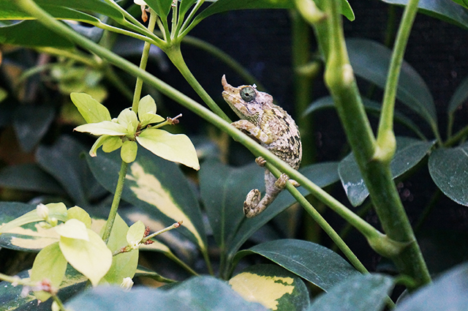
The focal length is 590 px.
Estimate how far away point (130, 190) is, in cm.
39.0
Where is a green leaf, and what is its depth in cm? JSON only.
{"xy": [304, 261], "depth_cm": 31.0}
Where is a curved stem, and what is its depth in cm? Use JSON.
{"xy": [322, 222], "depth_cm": 27.7}
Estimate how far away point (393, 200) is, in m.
0.25
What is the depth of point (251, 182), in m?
0.42
